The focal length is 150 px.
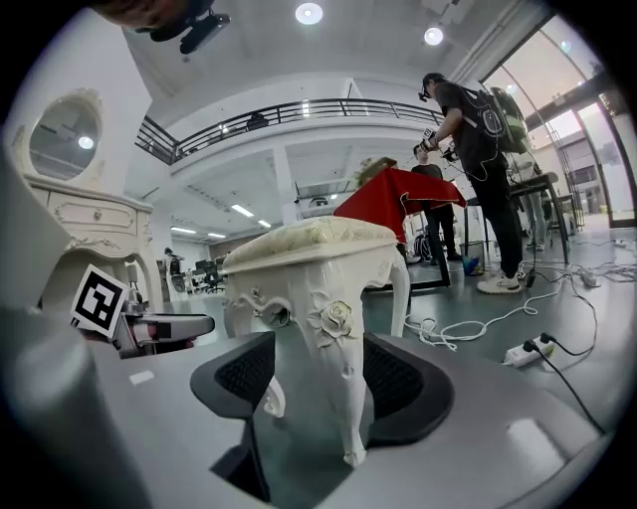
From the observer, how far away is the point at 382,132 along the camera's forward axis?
2205 mm

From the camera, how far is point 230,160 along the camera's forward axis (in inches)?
84.56

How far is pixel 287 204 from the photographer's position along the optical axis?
218.6cm

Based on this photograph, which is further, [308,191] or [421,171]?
[308,191]

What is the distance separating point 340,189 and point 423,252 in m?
1.89

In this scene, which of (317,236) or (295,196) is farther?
(295,196)

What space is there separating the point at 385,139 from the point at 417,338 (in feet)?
10.63

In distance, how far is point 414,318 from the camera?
24.47 inches

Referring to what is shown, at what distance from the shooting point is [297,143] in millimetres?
2180

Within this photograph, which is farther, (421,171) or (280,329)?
(421,171)

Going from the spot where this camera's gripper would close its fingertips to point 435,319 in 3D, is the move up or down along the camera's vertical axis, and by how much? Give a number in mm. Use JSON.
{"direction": "down", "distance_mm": 228}

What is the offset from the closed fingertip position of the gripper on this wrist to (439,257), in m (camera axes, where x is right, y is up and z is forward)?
(0.854, 0.050, 0.790)

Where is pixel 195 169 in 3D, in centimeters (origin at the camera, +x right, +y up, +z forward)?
(-233.5, 166.7, 211.8)

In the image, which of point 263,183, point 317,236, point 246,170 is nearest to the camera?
point 317,236

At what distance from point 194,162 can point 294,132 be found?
1.97m

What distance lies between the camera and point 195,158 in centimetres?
204.5

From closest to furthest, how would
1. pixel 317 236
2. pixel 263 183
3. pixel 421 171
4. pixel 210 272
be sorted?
pixel 317 236, pixel 421 171, pixel 263 183, pixel 210 272

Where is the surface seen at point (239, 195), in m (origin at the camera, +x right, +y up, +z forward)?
(-2.200, 1.717, 3.684)

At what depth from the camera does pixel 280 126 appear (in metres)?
2.07

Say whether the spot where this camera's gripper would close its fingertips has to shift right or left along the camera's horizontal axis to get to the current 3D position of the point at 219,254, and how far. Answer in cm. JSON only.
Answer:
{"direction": "left", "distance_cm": 357.7}

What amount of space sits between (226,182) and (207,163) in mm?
779

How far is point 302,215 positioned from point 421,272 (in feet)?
6.21

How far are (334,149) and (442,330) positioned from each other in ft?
10.47

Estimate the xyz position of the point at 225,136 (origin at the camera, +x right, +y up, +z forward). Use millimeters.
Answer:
(-1939, 2505, 2304)

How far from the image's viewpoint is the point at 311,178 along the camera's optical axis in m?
3.65

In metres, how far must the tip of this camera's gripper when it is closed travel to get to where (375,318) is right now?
0.81

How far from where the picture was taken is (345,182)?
251.1 centimetres
